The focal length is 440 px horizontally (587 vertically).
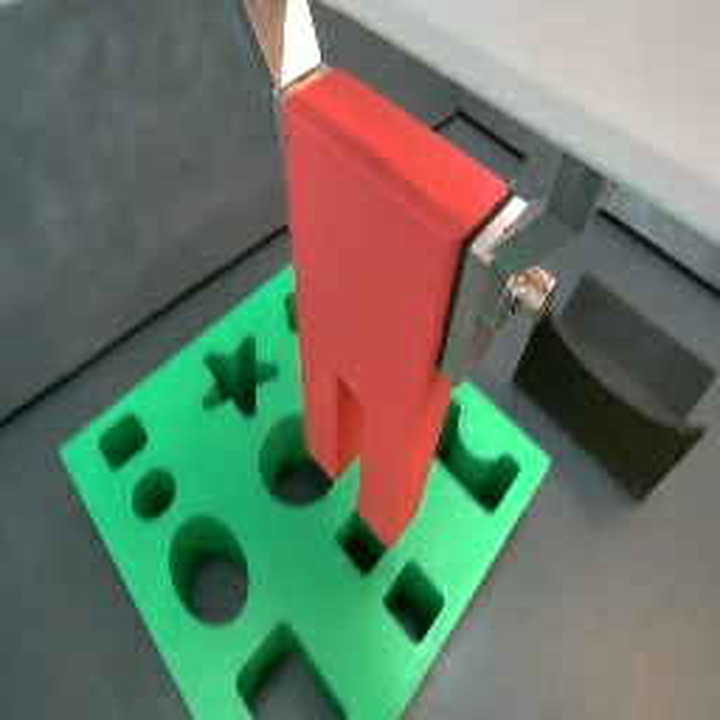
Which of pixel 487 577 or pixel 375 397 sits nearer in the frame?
pixel 375 397

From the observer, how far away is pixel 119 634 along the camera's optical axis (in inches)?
10.97

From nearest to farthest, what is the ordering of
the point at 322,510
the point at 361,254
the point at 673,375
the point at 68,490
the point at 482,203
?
the point at 482,203 < the point at 361,254 < the point at 322,510 < the point at 68,490 < the point at 673,375

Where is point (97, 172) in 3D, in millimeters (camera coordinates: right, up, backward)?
(-215, 121, -369)

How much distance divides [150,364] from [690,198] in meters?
0.39

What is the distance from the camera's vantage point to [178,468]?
11.07 inches

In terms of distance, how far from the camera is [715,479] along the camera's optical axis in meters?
0.35

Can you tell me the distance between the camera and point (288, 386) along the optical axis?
0.31 meters

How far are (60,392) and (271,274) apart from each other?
0.651 feet

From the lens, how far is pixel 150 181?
0.39 meters

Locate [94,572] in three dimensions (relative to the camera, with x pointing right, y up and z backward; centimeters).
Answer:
(-17.5, -10.7, -29.7)

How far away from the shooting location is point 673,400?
0.37m

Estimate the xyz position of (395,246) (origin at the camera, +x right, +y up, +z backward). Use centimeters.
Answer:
(1.2, 2.4, -11.9)

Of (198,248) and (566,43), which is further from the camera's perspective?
(198,248)

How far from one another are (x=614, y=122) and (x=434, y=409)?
0.10 meters

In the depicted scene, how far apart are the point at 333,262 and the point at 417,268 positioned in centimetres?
3.7

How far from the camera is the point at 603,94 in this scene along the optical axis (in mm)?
63

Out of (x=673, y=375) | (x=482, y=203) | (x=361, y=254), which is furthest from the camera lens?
(x=673, y=375)

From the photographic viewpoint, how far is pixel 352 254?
13.5 cm

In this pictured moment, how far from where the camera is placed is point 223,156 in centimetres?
42.6

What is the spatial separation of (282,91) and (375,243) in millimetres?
45

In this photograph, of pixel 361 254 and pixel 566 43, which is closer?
pixel 566 43

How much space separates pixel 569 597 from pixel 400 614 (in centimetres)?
11.8
